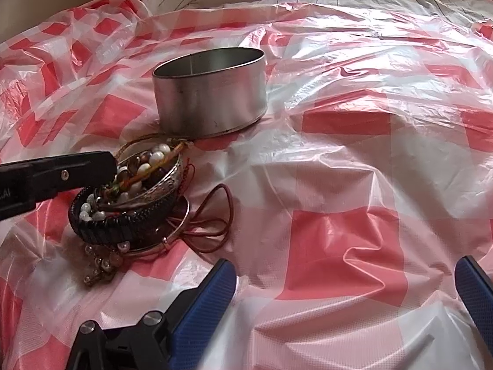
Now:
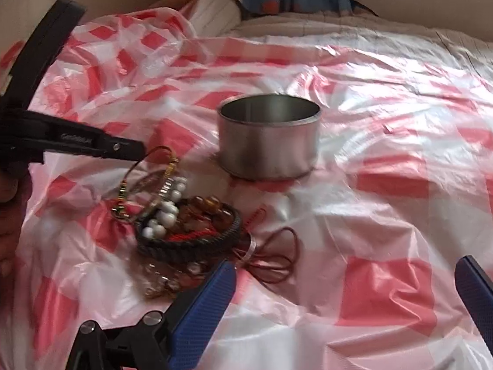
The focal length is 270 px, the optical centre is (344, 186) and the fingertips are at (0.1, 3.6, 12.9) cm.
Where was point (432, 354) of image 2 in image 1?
[401, 331]
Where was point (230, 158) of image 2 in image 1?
[168, 119]
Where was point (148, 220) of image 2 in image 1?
[84, 201]
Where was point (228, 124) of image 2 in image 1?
[162, 82]
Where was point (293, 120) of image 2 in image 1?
[232, 66]
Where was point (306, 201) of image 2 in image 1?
[245, 153]
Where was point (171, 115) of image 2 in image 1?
[116, 90]
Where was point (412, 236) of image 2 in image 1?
[373, 180]
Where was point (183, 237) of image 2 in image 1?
[115, 213]
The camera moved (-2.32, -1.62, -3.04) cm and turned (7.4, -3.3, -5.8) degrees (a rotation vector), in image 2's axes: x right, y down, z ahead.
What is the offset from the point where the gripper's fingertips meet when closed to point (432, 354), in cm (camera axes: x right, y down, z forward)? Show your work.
Same point in image 1: (401, 331)
Lens distortion: too large to triangulate
Estimated depth ≈ 11.0 cm
Right of the camera ≈ 4.3 cm
Down from the camera ≈ 8.3 cm
Offset = (right, down, depth) − fingertips = (4.3, 8.3, 11.0) − (0.1, 3.6, 12.9) = (4.2, 4.7, -1.9) cm
Between the fingers? no
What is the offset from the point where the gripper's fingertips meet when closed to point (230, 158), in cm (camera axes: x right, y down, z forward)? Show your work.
Same point in image 1: (168, 119)
Lens distortion: too large to triangulate
Estimated depth ≈ 20.8 cm
Right of the camera ≈ -9.4 cm
Down from the camera ≈ -2.3 cm
Offset = (right, down, depth) − fingertips = (-9.4, -2.3, 20.8) − (0.1, 3.6, 12.9) = (-9.5, -5.9, 7.9) cm
Between the fingers? no
